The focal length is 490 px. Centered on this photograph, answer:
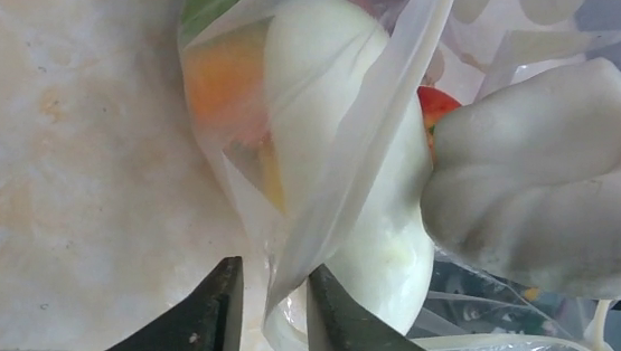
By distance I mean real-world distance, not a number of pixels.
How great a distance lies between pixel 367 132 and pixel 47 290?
0.512 feet

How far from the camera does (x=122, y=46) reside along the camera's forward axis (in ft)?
0.76

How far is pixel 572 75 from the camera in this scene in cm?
14.8

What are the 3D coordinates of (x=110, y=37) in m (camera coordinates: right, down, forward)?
(-0.096, -0.066, 0.228)

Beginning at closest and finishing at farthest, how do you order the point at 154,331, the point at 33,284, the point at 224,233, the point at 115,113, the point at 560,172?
the point at 154,331, the point at 560,172, the point at 33,284, the point at 115,113, the point at 224,233

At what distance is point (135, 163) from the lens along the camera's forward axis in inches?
9.06

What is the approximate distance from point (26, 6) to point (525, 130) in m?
0.20

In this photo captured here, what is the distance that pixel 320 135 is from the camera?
0.16m

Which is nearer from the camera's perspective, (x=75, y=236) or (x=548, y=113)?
(x=548, y=113)

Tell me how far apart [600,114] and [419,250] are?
65mm

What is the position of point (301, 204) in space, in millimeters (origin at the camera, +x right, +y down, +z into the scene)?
(-3, 9, 155)

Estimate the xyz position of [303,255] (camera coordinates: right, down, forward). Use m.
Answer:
(-0.002, 0.025, 0.146)

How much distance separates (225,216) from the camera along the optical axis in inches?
10.21

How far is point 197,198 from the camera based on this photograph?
24.9 cm

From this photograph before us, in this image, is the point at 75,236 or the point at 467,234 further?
the point at 75,236

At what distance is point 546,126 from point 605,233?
3.7 cm

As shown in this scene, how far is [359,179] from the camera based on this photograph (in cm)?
14.4

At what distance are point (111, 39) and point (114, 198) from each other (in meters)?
0.08

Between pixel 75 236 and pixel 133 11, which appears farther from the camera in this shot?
pixel 133 11

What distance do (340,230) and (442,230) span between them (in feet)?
0.10

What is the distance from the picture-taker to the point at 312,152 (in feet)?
0.52

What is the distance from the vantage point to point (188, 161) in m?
0.25

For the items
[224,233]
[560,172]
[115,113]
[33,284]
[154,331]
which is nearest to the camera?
[154,331]
